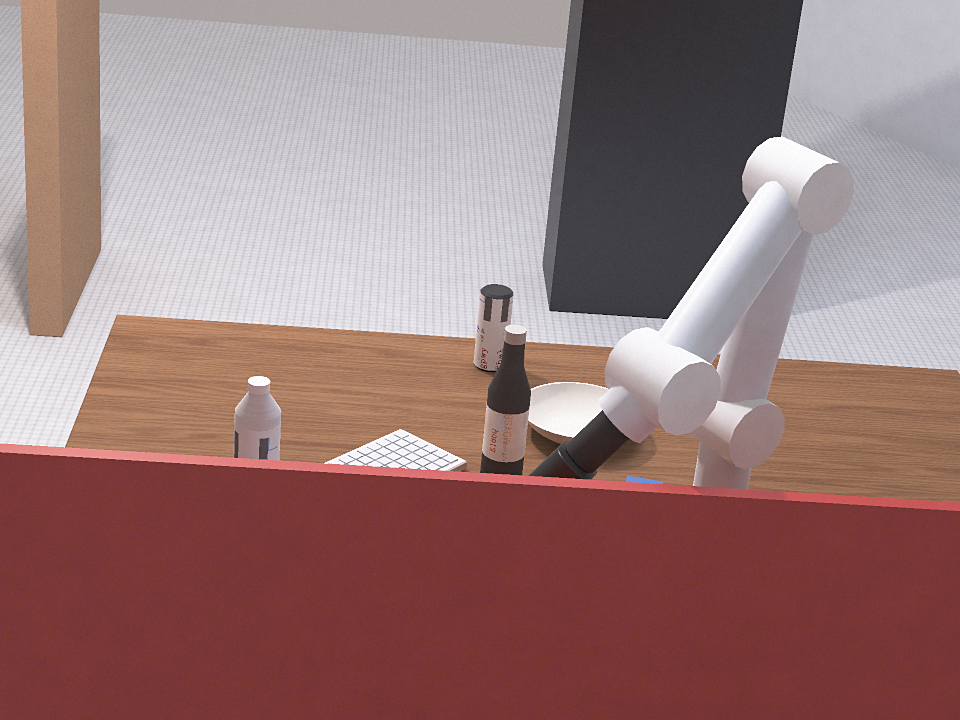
How far away from the viewer does the can at <492, 325> sit? In cm, please. Format: JSON
Answer: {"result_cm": 278}
What's the distance between the can at <492, 325> and the bottle at <507, 409>? In cm, please. Format: JSON
Answer: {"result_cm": 37}
How far is the bottle at <507, 409> from where the picture was taken? In cm, please. Format: JSON
Answer: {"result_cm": 243}
Check whether the point at <274, 434> lies at a greater depth than the point at <203, 143>. Format: JSON
Answer: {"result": false}
Which object, the point at <792, 265> or the point at <583, 396>, has more distance to the camera? Format: JSON
Answer: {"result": "point at <583, 396>"}
Farther one, the point at <929, 248> or the point at <385, 450>? Format: JSON
Answer: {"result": "point at <929, 248>"}
How far is the point at <203, 143> away from the point at <385, 450>? In cm, please. Format: JSON
Answer: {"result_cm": 323}
i need the depth for the point at <247, 446>
In cm, please. Format: JSON
Answer: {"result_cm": 240}
